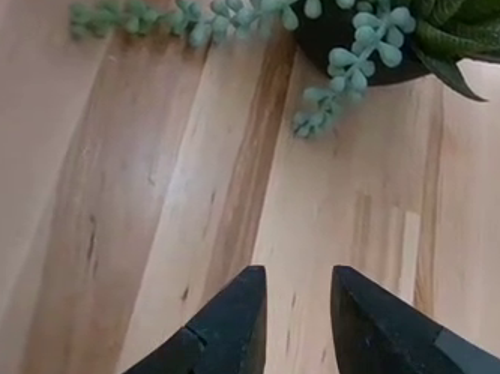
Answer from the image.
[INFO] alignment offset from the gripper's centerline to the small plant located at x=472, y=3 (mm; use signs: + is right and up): [70, 64]
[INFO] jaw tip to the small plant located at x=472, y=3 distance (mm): 139
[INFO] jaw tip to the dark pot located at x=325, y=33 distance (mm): 154
